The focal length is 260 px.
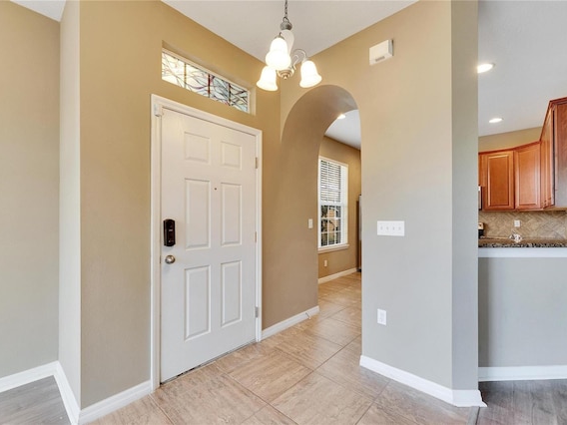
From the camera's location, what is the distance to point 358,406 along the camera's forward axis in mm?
1696

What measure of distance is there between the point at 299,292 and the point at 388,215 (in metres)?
1.53

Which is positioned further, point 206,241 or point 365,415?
point 206,241

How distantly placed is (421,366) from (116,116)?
9.04 ft

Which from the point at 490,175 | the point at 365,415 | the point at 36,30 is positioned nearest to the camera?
the point at 365,415

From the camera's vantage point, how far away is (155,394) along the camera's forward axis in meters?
1.79

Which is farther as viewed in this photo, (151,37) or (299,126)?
(299,126)

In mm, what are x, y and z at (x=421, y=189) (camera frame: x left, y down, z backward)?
(-1010, -173, -1878)

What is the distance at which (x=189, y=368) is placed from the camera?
2.05 metres

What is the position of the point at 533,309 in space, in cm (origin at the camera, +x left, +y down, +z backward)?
(-191, 74, -197)

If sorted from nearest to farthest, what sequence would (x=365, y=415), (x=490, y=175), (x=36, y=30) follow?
(x=365, y=415)
(x=36, y=30)
(x=490, y=175)

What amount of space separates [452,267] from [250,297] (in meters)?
1.73

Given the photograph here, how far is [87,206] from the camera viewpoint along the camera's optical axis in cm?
157

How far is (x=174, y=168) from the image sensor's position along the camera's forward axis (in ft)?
6.44

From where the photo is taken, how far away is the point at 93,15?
160 cm

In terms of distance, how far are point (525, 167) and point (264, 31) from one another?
14.8ft

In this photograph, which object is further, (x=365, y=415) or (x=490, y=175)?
(x=490, y=175)

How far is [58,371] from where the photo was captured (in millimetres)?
1979

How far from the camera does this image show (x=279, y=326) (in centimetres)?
278

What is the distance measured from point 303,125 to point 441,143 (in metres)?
1.55

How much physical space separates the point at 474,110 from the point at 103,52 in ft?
8.16

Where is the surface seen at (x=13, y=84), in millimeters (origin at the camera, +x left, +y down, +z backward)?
(2018, -959, -1892)

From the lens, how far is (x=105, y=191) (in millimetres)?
1641
